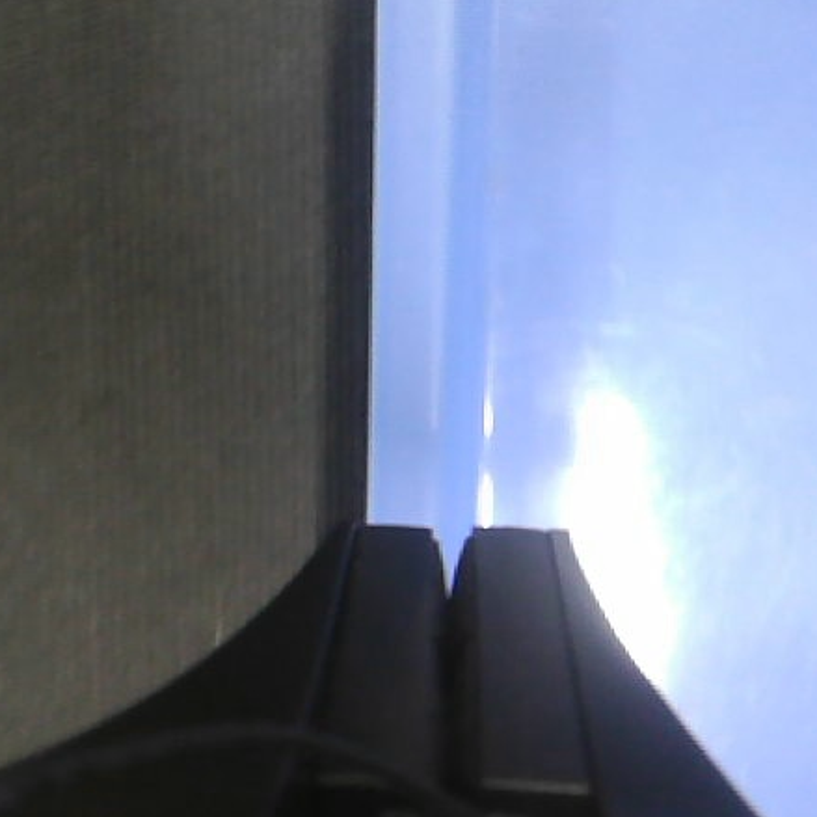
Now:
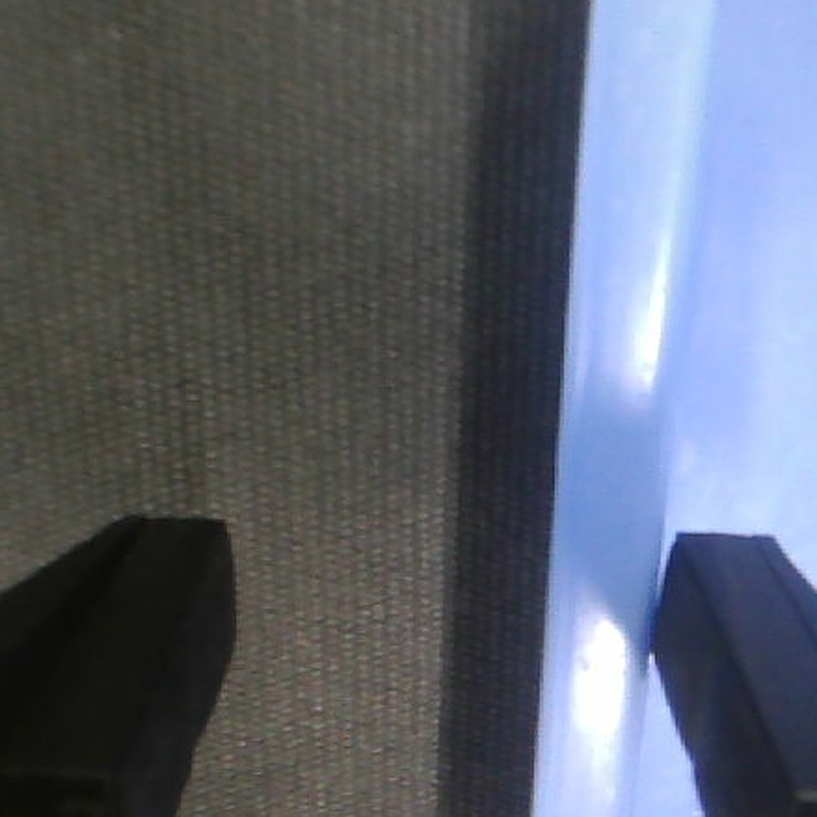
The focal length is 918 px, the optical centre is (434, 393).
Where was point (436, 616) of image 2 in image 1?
[311, 439]
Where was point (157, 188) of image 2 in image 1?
[104, 101]
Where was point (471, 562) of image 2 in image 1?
[337, 394]
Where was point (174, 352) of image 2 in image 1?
[111, 223]
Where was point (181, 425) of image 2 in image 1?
[115, 279]
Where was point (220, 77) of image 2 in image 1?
[151, 24]
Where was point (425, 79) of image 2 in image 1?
[294, 27]
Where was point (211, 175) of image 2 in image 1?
[142, 93]
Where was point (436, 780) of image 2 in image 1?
hidden
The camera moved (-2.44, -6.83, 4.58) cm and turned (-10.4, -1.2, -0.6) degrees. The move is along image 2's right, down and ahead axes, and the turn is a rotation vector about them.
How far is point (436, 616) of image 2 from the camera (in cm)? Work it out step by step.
In image 1: (311, 439)
Lens distortion: small
Corrected for the turn = (311, 439) rotated by (10.4, 1.2, 0.6) degrees = (330, 271)
Disparity in y = 271 - 616 = -345 px
Pixels from centre = 271 - 393 = -122 px
Depth = (focal length · move down - pixels from centre · move ahead) / disparity = (918 · (-6.83) - (-122) · 4.58) / (-345) = (-6269.94 - (-558.76)) / (-345) = -5711.18 / (-345) = 16.6 cm
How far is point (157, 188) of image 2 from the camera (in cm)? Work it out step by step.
In image 1: (104, 101)
Lens distortion: small
Corrected for the turn = (104, 101) rotated by (10.4, 1.2, 0.6) degrees = (105, -97)
Disparity in y = -97 - 188 = -285 px
Pixels from centre = -97 - 393 = -490 px
Depth = (focal length · move down - pixels from centre · move ahead) / disparity = (918 · (-6.83) - (-490) · 4.58) / (-285) = (-6269.94 - (-2244.2)) / (-285) = -4025.74 / (-285) = 14.1 cm
